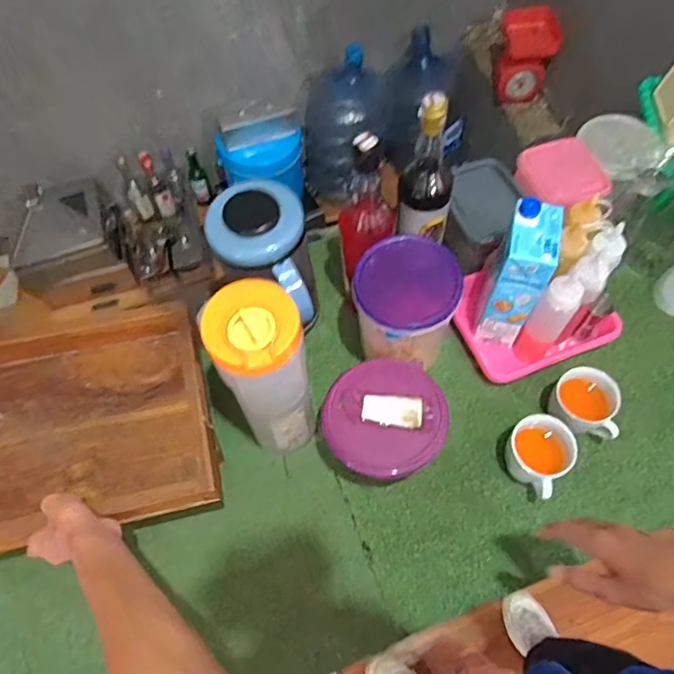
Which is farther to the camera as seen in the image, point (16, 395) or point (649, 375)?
point (649, 375)

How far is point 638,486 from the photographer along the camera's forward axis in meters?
0.669

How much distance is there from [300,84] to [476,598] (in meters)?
1.638

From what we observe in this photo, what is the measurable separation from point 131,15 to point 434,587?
156.9 centimetres

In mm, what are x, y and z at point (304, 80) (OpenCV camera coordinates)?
(-102, -794, 1755)

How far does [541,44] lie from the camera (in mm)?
1551

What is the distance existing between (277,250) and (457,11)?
1451 mm

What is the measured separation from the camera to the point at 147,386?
0.640m

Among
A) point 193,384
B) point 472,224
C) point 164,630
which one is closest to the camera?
point 164,630

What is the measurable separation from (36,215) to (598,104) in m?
1.657

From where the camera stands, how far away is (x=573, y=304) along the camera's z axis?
650 mm

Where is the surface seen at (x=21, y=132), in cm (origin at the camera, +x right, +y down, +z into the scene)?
(-96.6, -61.0, 169.4)

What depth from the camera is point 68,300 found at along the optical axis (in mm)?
1646

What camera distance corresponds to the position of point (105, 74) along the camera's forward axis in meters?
1.543

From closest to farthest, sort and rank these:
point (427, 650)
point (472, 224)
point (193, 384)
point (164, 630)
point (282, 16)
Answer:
point (164, 630) → point (193, 384) → point (472, 224) → point (427, 650) → point (282, 16)

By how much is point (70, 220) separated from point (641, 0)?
5.412 ft

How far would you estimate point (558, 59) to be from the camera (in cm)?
154.4

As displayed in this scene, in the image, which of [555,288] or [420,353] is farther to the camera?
[420,353]

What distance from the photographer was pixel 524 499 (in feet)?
2.164

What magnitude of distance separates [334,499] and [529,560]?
0.264 m

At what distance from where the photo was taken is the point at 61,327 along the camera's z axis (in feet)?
5.269

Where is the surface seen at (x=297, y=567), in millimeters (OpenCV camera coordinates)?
(-51, 299, 630)

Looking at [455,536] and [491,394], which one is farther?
[491,394]
